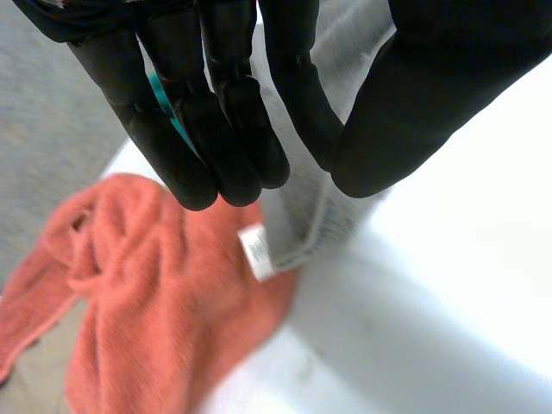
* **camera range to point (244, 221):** 25.3 cm
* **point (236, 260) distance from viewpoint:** 23.9 cm
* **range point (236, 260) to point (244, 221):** 3.1 cm
